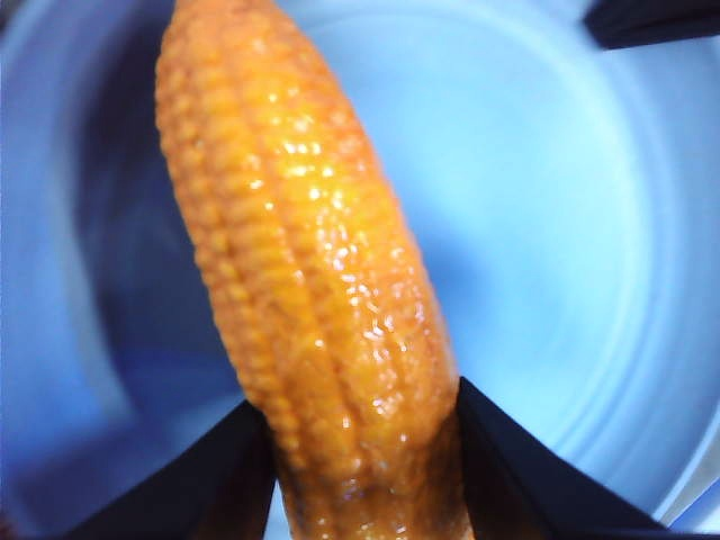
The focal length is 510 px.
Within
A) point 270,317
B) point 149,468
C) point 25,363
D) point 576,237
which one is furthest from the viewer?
point 576,237

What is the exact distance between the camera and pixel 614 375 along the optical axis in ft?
0.62

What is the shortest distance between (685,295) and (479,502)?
140 mm

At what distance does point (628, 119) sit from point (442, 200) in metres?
0.07

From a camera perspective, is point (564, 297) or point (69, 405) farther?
point (564, 297)

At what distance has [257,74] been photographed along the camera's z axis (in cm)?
8.5

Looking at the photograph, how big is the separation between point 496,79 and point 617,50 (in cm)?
4.1

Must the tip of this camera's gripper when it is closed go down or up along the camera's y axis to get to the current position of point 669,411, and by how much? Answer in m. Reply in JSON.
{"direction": "down", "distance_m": 0.024}

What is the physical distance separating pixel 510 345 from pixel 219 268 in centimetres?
11.9

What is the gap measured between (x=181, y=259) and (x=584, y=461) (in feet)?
0.52

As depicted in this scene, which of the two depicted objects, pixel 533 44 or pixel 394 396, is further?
pixel 533 44

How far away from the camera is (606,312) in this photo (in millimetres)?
184

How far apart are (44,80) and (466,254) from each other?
4.87 inches

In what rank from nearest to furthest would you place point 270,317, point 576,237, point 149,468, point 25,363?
point 270,317 → point 25,363 → point 149,468 → point 576,237

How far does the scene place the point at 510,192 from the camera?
166 mm

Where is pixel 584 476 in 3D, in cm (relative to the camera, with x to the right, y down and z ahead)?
(3.3, 3.2, 7.9)

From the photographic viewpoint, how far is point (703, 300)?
0.625 ft

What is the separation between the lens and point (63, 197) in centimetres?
11.9

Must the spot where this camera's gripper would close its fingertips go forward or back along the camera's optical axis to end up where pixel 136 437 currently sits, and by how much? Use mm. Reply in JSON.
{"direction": "forward", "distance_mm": 19}

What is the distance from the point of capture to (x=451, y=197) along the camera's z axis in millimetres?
163

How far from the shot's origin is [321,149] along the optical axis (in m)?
0.09

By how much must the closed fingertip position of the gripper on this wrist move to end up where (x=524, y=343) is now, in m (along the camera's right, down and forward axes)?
(0.053, -0.004, 0.055)

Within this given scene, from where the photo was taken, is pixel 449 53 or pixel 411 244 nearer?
pixel 411 244

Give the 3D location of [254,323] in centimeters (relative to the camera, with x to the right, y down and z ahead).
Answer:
(-2.0, 0.9, 8.8)

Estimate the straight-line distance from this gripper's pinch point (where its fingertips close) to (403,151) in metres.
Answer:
0.07

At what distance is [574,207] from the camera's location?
17.2cm

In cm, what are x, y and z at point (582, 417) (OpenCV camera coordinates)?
(7.8, 5.4, 18.7)
